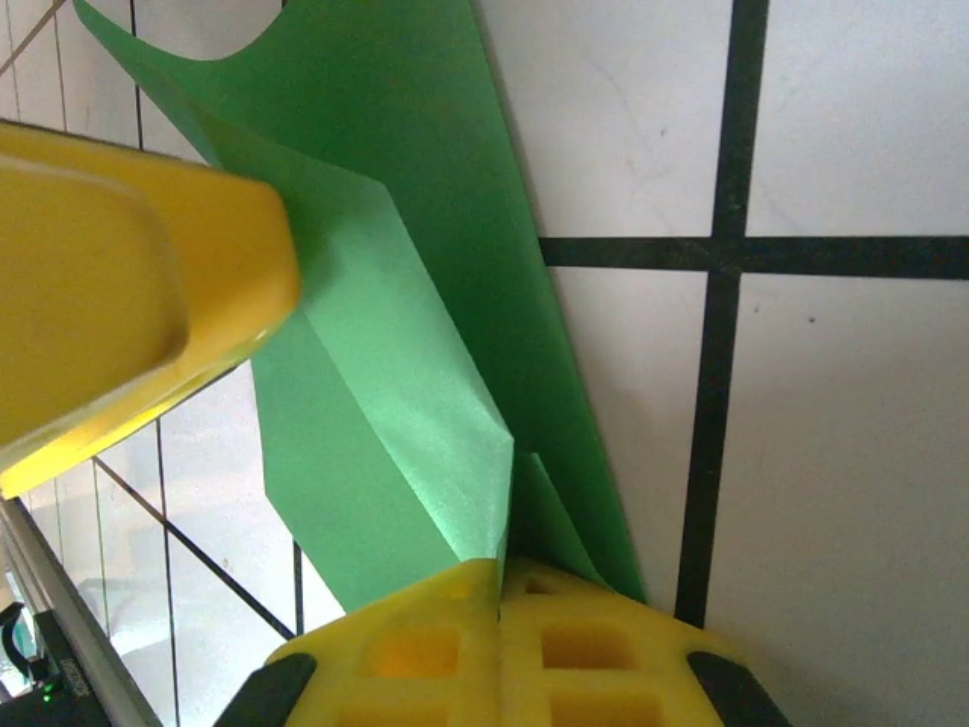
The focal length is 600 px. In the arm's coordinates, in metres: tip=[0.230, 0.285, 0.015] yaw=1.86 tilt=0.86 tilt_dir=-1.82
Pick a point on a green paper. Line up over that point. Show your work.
Green paper: pixel (361, 106)
Going straight down, the gripper lands at: (517, 581)
Gap right in the picture ≈ -0.028 m
Gap up in the picture ≈ 0.080 m
Picture right, in the arm's axes = (cos(yaw), sin(yaw)) = (cos(1.86), sin(1.86)) = (-0.285, 0.958)
Picture up, in the arm's axes = (-sin(yaw), cos(yaw)) = (-0.958, -0.285)
Move = gap right × picture right + gap up × picture up = -0.028 × (-0.285, 0.958) + 0.080 × (-0.958, -0.285) = (-0.069, -0.050) m
Target = tip + move = (0.230, 0.285) + (-0.069, -0.050) = (0.161, 0.235) m
Distance to move = √((-0.069)² + (-0.050)²) = 0.085 m
Lined up before the move (within 0.02 m)? 0.085 ≥ 0.02, so no
